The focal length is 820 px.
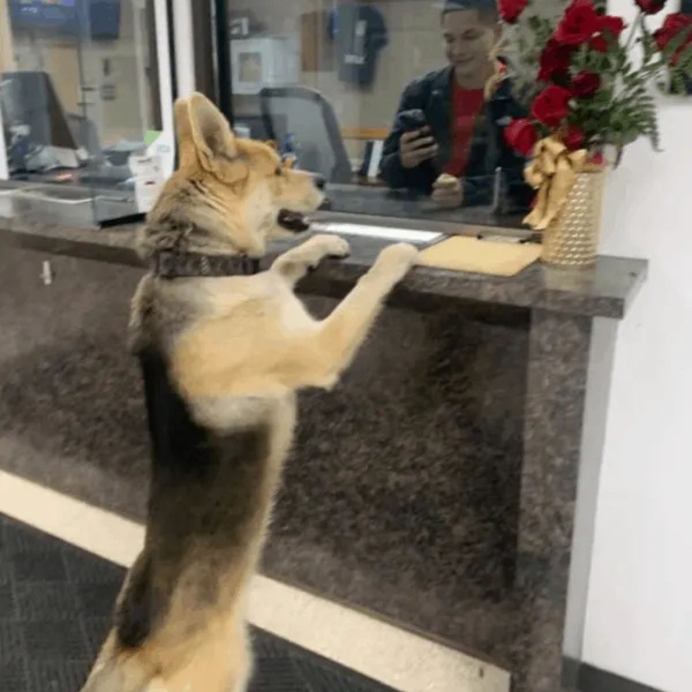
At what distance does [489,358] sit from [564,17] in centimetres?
71

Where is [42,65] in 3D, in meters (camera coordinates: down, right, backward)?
(-0.92, -0.99, -2.69)

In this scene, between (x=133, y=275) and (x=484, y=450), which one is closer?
(x=484, y=450)

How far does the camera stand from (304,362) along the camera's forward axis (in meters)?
1.58

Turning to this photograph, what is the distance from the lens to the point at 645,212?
1626 mm

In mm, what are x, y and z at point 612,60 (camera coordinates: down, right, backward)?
(-501, 469, -1446)

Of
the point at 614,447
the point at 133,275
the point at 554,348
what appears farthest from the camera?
the point at 133,275

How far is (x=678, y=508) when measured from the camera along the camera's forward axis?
68.7 inches

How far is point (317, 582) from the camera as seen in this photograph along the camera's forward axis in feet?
7.28

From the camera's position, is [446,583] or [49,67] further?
[49,67]

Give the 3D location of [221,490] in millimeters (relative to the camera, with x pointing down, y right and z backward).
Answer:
(280, -242, -1596)

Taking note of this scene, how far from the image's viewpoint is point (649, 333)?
5.51ft

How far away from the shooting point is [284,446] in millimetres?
1724

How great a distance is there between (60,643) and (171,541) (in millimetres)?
788

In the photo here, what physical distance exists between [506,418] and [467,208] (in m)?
0.54

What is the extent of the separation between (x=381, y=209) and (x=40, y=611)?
1436mm

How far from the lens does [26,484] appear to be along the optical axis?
9.30 feet

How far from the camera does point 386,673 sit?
203 centimetres

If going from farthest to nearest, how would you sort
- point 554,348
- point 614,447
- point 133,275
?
point 133,275 → point 614,447 → point 554,348

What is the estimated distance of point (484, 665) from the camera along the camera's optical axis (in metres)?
1.99

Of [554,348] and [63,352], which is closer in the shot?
[554,348]

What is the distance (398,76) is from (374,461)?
97 centimetres

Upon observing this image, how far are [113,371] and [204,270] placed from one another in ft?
3.39
